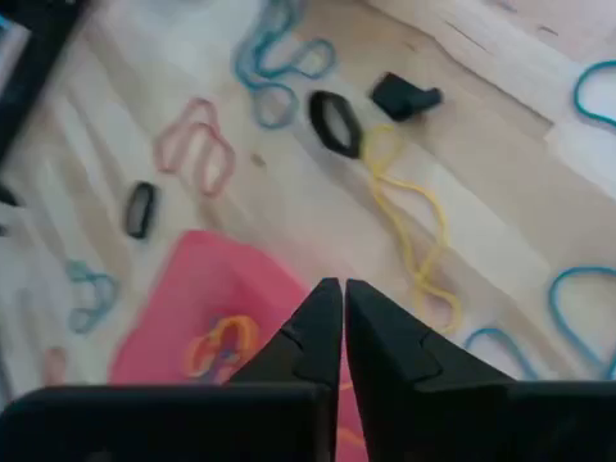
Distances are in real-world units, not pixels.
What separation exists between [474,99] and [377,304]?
0.21 m

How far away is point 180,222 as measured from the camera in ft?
1.27

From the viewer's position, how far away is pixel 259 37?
0.36 meters

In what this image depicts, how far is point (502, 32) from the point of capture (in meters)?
0.25

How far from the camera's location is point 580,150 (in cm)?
22.1

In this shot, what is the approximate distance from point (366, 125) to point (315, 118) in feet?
0.13

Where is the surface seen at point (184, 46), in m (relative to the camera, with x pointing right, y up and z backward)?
(-0.123, 0.183, -0.412)

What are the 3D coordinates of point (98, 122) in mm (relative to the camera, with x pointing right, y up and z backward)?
(-244, 126, -484)

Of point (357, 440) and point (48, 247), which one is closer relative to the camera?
point (357, 440)

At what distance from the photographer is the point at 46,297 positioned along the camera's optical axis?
1.648ft

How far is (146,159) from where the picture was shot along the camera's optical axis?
42.4 cm

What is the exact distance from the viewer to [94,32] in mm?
513

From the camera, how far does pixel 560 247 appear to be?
0.728 ft

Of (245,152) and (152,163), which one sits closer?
(245,152)

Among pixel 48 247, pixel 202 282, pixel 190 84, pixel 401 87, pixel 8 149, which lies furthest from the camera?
pixel 8 149

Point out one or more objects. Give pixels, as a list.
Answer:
- yellow band [408, 218]

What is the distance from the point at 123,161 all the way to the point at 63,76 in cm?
20.3

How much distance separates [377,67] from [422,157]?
0.249ft
